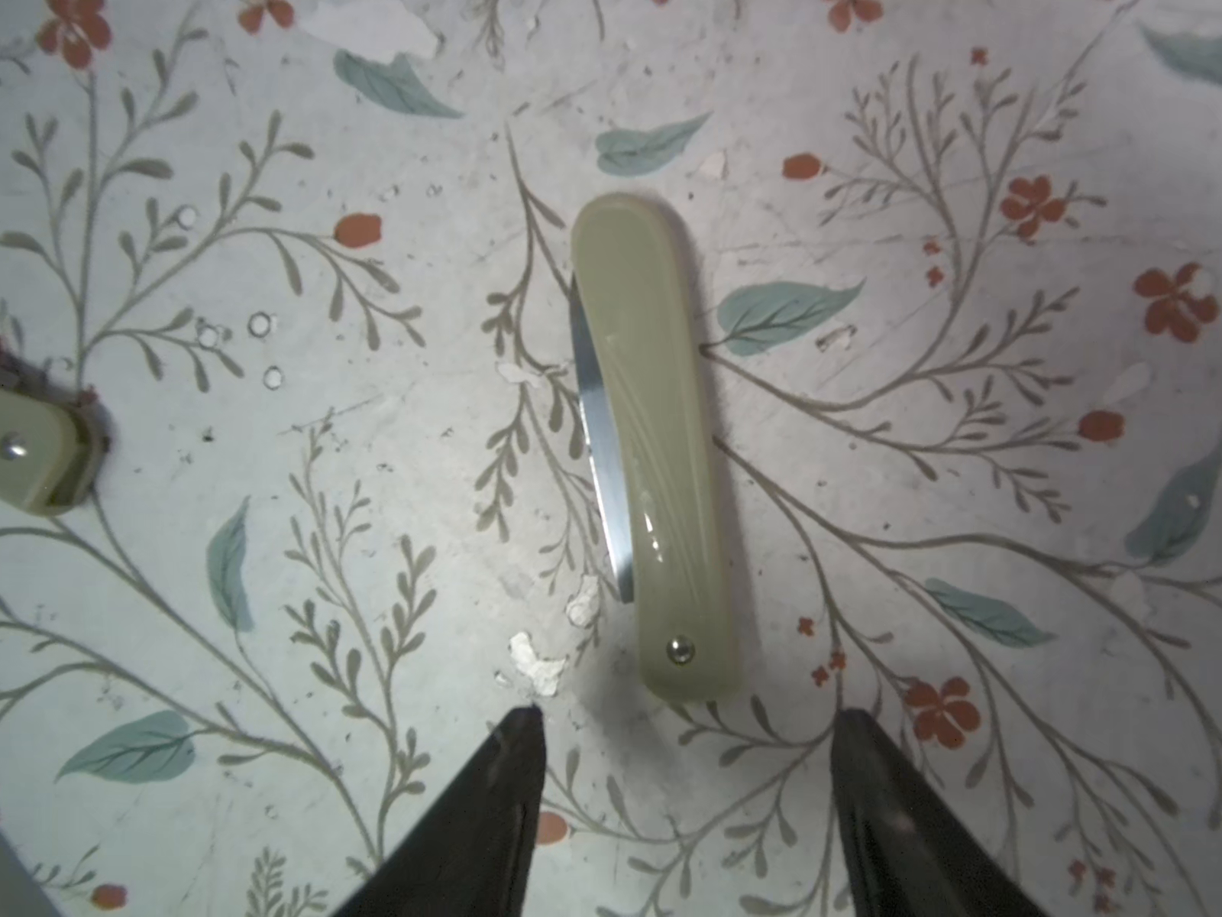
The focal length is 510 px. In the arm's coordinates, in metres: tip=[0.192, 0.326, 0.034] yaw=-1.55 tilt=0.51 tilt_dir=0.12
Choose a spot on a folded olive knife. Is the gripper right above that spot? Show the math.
Folded olive knife: at (654, 444)
Spot straight below the gripper: (693, 706)
Offset right in the image ≈ -0.008 m
Offset up in the image ≈ 0.052 m
Image right, in the arm's axes = (cos(yaw), sin(yaw)) = (cos(-1.55), sin(-1.55)) = (0.021, -1.000)
Image up, in the arm's axes = (-sin(yaw), cos(yaw)) = (1.000, 0.021)
Move = offset right × image right + offset up × image up = -0.008 × (0.021, -1.000) + 0.052 × (1.000, 0.021) = (0.052, 0.009) m
Goal = tip + move = (0.192, 0.326) + (0.052, 0.009) = (0.244, 0.335) m
Length of the move = √(0.052² + 0.009²) = 0.053 m
Lined up (within 0.02 m)? 0.053 ≥ 0.02, so no
